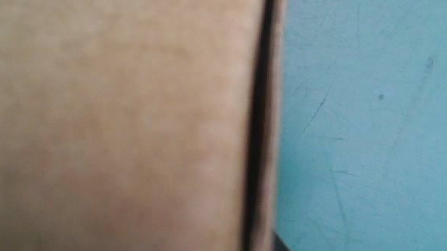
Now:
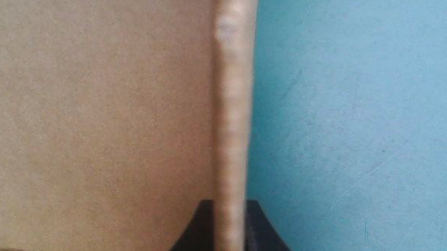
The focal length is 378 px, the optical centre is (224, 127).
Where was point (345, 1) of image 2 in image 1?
out of view
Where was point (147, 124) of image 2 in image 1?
out of view
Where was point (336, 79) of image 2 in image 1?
out of view
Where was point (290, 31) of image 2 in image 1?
out of view
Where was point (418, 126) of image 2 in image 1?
out of view
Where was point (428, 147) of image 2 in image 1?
out of view
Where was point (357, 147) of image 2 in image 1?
out of view
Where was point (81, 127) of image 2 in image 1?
out of view
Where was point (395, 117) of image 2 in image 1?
out of view
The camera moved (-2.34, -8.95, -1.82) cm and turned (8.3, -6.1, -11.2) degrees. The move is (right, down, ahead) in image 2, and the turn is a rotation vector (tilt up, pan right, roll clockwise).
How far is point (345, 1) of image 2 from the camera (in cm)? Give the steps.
Match in image 1: out of view, so can't triangulate
Depth by eye ~ 28.7 cm
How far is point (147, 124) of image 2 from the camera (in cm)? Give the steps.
Match in image 1: out of view, so can't triangulate
Depth by eye ~ 19.3 cm
